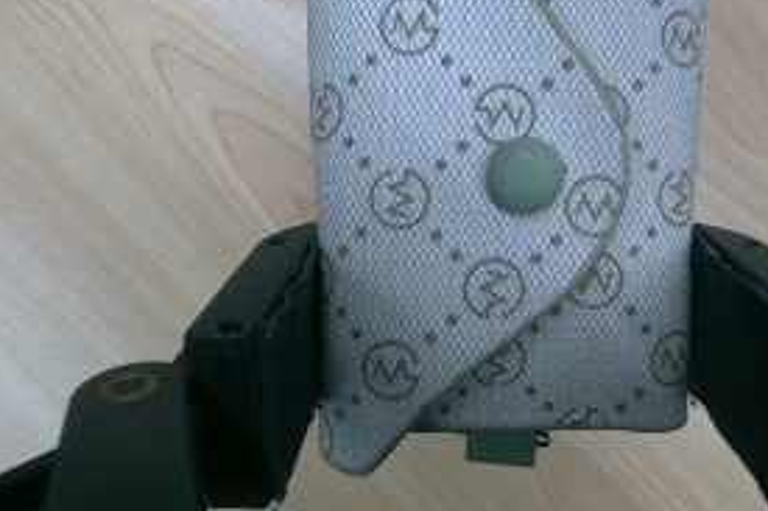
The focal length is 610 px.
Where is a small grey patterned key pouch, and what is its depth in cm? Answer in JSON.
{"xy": [509, 171], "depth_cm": 7.5}
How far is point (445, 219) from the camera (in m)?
0.076
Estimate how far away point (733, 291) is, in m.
0.077
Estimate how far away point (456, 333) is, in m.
0.077
